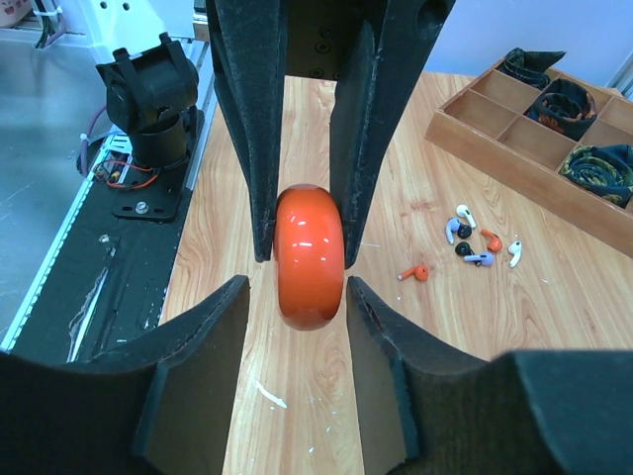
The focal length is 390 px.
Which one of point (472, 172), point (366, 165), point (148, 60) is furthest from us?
point (472, 172)

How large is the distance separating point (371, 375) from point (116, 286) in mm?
357

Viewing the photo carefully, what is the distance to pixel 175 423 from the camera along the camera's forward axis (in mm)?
71

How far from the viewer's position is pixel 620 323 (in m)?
0.405

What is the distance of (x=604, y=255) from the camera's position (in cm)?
45.9

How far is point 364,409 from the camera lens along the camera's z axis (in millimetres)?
102

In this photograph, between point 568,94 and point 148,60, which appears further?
point 568,94

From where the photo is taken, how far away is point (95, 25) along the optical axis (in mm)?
331

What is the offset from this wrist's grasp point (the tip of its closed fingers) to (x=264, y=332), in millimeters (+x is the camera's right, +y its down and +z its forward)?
(-40, 72, 216)

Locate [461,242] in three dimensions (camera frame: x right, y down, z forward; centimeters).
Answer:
(16.9, 0.9, 43.9)

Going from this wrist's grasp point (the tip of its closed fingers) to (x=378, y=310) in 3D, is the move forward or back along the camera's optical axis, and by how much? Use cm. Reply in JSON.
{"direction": "back", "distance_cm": 4.1}

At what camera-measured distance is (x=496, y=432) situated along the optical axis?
0.039 metres

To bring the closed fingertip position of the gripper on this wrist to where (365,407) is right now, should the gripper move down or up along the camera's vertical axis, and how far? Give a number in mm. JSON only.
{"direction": "down", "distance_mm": 25}

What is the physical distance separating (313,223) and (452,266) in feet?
1.163

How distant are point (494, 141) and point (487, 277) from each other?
188 millimetres

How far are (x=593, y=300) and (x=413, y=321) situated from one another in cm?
21.1

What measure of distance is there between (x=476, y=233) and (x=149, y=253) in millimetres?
374

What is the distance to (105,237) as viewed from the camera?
0.407 metres

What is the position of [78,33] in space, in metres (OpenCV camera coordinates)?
(-0.397, -0.341, 0.644)

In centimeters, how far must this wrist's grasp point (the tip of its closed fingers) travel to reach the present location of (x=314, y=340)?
23.1

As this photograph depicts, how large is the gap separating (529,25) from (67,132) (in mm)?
731

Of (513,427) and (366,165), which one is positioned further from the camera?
(366,165)

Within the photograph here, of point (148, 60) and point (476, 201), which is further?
point (476, 201)

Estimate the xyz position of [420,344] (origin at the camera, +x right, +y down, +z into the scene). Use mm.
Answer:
(23, 24, 84)

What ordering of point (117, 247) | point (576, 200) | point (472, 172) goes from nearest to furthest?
1. point (117, 247)
2. point (576, 200)
3. point (472, 172)

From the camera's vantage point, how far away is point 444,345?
0.085 m

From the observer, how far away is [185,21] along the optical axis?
64.8 centimetres
